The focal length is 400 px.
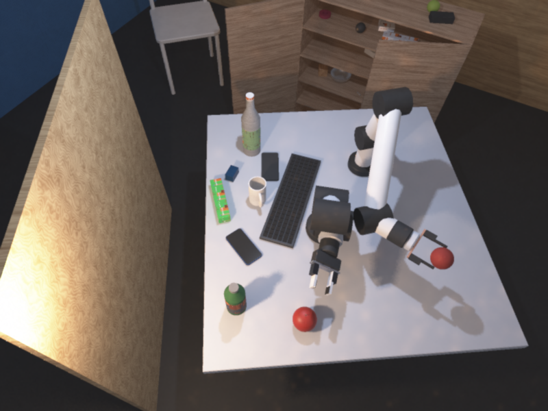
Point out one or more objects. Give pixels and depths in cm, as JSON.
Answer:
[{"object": "block", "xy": [231, 173], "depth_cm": 160.1}, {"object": "bottle", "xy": [235, 299], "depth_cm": 121.3}, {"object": "phone", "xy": [244, 246], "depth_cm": 144.5}]

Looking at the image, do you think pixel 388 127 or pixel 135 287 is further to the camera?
pixel 135 287

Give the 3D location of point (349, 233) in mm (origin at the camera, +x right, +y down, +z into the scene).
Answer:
(241, 89, 1274)

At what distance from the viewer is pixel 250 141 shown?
5.312ft

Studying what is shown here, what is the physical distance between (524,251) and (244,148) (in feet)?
5.947

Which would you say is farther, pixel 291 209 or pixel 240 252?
pixel 291 209

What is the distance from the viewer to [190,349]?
6.538 ft

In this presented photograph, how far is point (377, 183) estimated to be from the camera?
1277 mm

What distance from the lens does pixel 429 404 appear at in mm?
1876

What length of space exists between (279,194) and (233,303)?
1.681 ft

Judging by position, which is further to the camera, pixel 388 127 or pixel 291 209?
pixel 291 209

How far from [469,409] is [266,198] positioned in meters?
1.405

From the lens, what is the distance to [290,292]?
1361 mm

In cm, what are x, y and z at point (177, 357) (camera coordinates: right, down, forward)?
(-47.8, 75.3, 197.0)

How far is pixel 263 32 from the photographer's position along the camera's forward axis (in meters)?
2.220

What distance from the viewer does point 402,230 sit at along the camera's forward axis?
1.237 meters

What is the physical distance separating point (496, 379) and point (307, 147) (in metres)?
1.466

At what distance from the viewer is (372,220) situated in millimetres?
1256
